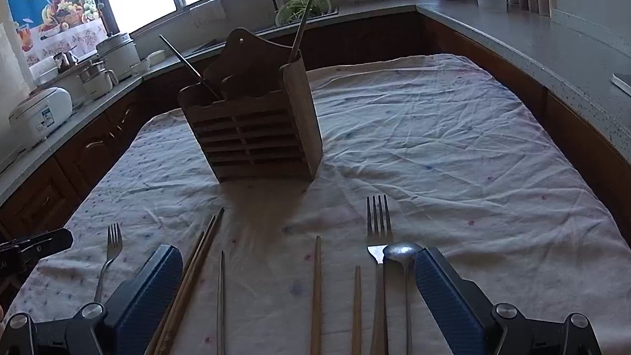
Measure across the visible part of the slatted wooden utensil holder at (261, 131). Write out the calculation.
Physical span ≈ 18.8 cm
Edges: (230, 34), (263, 177)
Span in pixels = sqrt((263 - 230)^2 + (177 - 34)^2) = 147 px
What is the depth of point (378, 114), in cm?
44.7
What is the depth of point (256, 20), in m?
1.704
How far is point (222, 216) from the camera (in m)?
0.345
